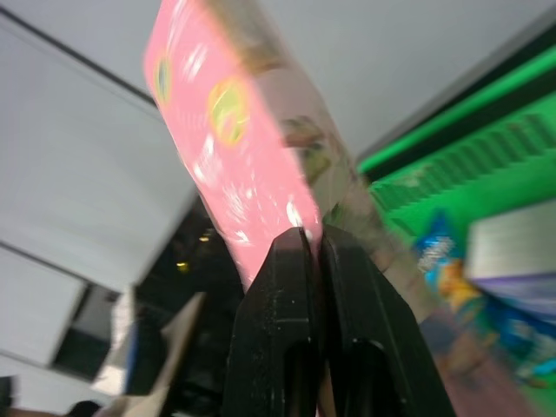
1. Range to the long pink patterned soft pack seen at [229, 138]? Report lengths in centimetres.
12.0 cm.
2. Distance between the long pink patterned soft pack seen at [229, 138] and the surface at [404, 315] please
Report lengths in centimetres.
8.3 cm.
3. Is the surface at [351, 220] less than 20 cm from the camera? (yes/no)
Yes.
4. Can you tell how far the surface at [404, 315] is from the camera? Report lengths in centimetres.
6.4 cm.
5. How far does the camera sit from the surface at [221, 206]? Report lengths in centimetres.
13.6 cm.
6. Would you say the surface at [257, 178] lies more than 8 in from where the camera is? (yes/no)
No.
